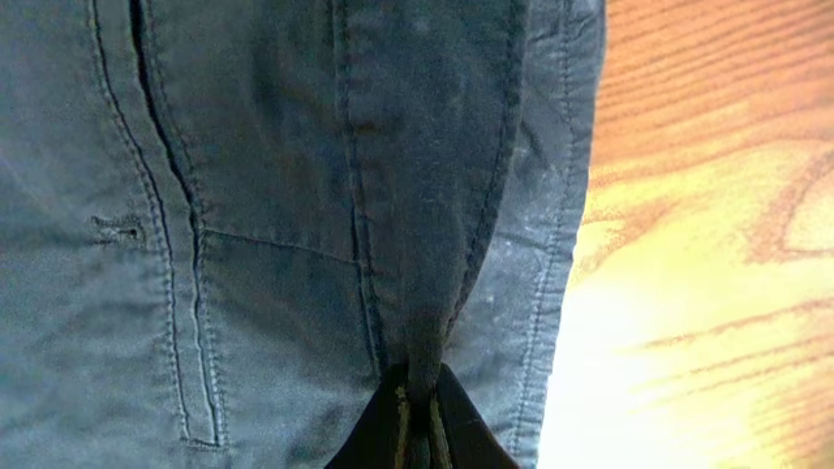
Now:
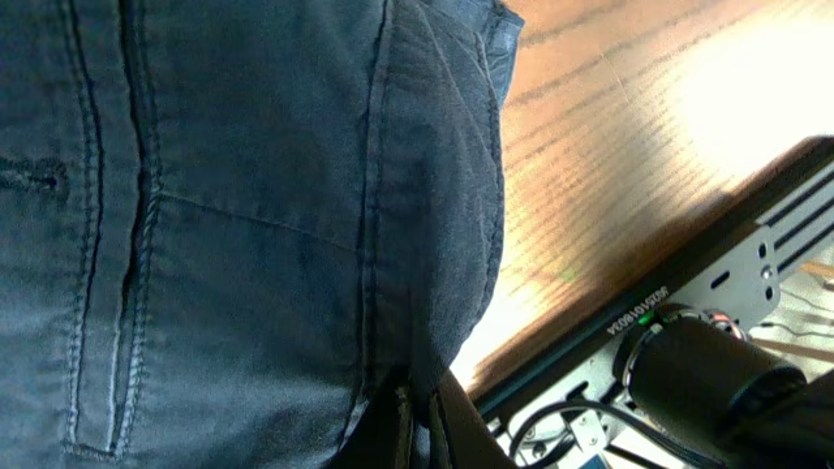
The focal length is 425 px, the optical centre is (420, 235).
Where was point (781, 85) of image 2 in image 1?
out of view
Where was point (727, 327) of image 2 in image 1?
out of view
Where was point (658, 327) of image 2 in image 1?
out of view
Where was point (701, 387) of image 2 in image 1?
out of view
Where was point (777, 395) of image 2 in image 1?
out of view
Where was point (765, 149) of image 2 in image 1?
out of view
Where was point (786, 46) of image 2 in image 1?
out of view
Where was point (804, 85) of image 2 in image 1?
out of view
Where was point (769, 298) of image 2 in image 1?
out of view
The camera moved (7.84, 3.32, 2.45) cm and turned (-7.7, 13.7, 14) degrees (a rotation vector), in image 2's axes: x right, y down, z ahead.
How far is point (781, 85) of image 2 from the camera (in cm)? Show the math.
Same point in image 1: out of view, so can't triangulate
Depth by eye ≈ 26.7 cm
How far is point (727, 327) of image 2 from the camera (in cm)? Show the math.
Same point in image 1: out of view, so can't triangulate
Depth by eye ≈ 24.4 cm
